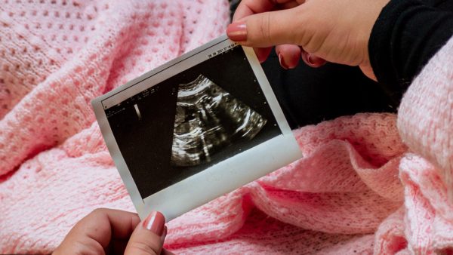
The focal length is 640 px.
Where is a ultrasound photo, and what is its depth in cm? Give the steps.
Position in the image: (192, 121)
Endpoints: (121, 155), (261, 89)
Size in the image = √((261 − 121)² + (155 − 89)²) = 155 px
True size ≈ 9.7 cm
Depth = focal length × true size / size in the image = 640 × 9.7 / 155 = 40.1 cm
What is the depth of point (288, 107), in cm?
44.7
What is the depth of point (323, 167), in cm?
42.1
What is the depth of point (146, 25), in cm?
48.6
